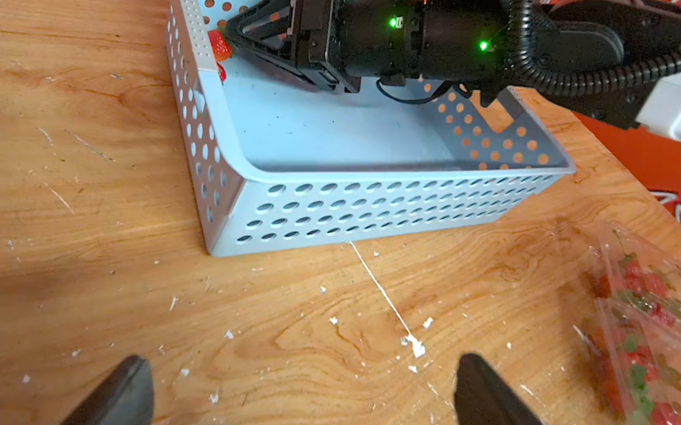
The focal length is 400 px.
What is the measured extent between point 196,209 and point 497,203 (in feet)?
0.77

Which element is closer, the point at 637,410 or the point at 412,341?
the point at 412,341

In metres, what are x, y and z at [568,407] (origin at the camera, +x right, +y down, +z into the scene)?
(0.149, 0.117, 0.307)

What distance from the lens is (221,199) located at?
202 mm

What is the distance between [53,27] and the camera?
259 mm

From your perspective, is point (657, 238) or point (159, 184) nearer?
point (159, 184)

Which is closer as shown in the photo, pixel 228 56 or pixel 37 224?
pixel 37 224

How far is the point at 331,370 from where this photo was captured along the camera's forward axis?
236 millimetres

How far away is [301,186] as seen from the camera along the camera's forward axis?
200mm

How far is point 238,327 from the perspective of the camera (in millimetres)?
221

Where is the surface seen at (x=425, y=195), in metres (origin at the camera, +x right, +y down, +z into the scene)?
(0.054, -0.012, 0.270)

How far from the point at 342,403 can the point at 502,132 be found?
0.27m

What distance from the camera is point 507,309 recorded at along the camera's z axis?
33.3 centimetres

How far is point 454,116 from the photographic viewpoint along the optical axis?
0.41m

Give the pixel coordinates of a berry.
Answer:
[219, 46]

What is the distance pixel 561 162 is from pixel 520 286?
0.10 m

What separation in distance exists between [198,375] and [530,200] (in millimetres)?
370

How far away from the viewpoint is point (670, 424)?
0.957ft
